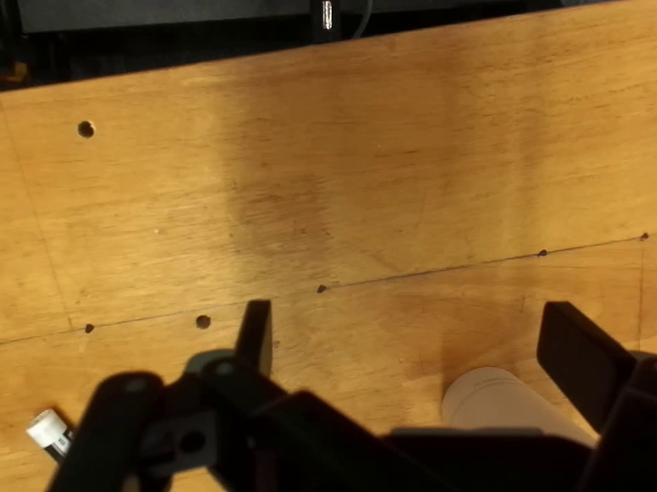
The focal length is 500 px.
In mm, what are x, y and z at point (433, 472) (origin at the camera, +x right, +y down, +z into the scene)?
(16, 36, 79)

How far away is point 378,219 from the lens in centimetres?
31.1

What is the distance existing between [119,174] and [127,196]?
0.044ft

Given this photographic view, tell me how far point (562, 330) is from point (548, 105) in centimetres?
20.1

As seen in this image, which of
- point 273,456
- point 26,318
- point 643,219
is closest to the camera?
point 273,456

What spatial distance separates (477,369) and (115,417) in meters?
0.294

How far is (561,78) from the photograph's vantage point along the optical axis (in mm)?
301

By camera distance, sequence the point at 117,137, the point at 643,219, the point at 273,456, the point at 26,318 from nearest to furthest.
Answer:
1. the point at 273,456
2. the point at 117,137
3. the point at 26,318
4. the point at 643,219

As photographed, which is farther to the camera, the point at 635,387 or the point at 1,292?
the point at 1,292

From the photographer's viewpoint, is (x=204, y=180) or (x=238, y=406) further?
(x=204, y=180)

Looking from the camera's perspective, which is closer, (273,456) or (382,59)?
(273,456)

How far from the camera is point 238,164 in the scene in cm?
29.1

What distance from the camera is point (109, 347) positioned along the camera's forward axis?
1.024 ft

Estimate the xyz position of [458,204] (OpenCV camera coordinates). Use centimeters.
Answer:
(8.1, -2.5, 31.4)

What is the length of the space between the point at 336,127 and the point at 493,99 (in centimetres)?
9.4

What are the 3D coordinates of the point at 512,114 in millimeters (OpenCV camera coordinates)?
(109, -78, 303)

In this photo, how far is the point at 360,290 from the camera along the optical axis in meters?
0.322

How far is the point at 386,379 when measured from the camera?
0.342 m

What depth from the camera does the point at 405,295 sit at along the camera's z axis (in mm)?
327

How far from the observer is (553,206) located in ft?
1.056

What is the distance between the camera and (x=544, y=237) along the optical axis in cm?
32.7

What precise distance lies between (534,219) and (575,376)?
0.200m

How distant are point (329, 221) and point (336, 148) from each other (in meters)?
0.044
